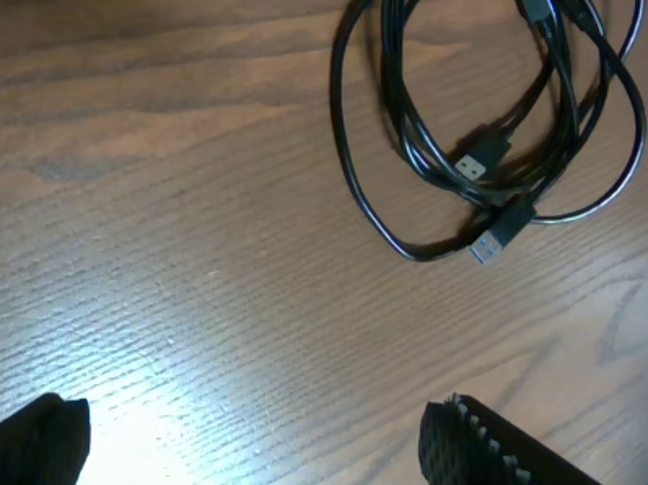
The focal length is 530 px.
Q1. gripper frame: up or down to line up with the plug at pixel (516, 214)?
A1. Down

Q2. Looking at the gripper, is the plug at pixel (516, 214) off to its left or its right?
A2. right

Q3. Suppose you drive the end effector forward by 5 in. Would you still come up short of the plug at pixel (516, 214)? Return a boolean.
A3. True

